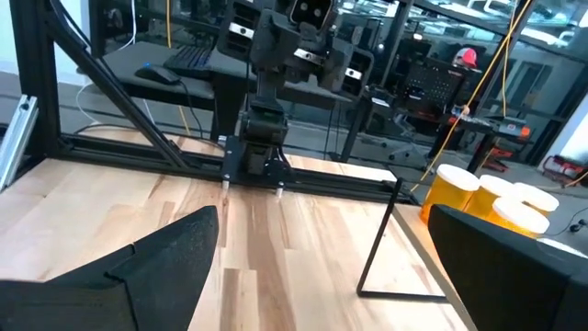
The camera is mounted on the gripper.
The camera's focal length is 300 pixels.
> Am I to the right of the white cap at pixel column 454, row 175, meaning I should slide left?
No.
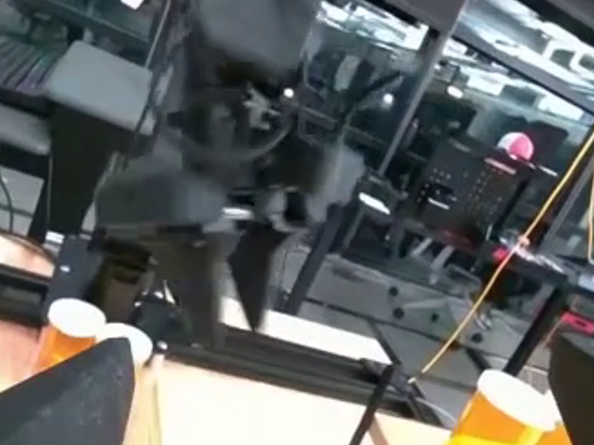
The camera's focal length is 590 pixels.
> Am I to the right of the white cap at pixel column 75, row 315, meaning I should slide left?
Yes.
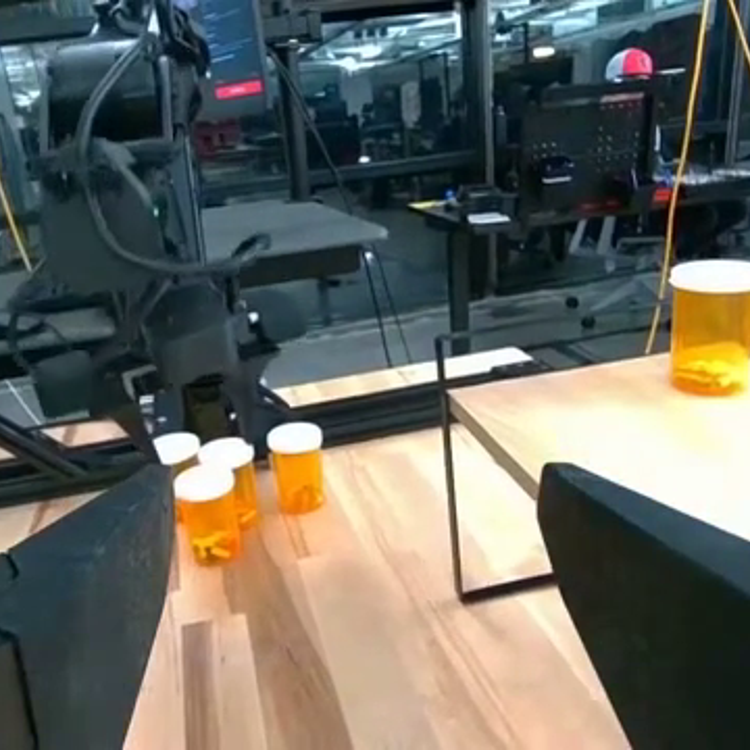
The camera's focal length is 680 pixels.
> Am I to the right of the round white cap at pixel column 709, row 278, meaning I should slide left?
No.
